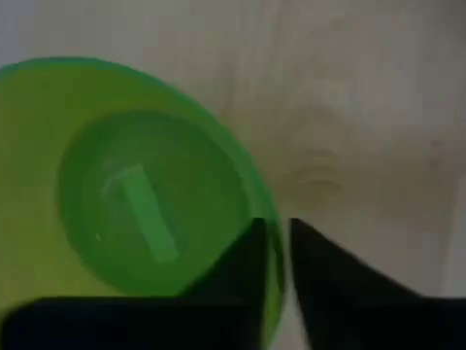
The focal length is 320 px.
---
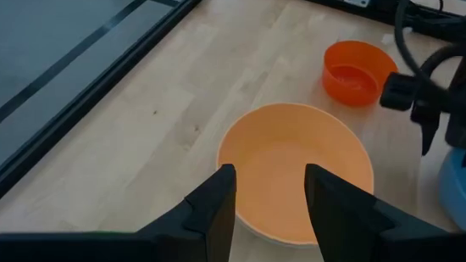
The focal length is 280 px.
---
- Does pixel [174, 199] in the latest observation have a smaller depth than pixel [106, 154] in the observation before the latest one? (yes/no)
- No
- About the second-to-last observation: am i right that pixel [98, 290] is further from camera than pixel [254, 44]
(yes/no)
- Yes
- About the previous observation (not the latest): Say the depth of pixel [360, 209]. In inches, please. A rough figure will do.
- About 5 inches
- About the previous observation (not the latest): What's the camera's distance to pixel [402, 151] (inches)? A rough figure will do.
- About 5 inches
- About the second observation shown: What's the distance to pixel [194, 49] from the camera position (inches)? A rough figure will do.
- About 20 inches
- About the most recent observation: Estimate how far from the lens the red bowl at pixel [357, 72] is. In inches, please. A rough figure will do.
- About 19 inches
